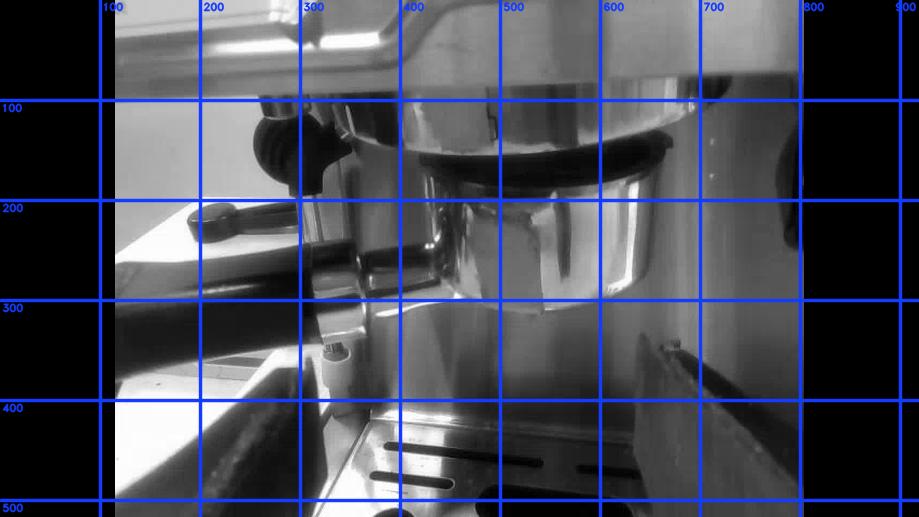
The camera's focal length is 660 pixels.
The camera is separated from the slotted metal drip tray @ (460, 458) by 10.3 inches.
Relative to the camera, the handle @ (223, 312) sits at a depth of 6.5 inches.
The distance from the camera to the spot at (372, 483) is 10.0 inches.
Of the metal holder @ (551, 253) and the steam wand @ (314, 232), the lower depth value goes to the metal holder.
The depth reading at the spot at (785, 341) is 9.0 inches.
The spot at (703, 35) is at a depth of 3.6 inches.
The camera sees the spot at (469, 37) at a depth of 3.8 inches.
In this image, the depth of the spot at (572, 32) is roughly 3.7 inches.
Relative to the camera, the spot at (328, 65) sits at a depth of 4.1 inches.
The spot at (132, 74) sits 4.5 inches from the camera.
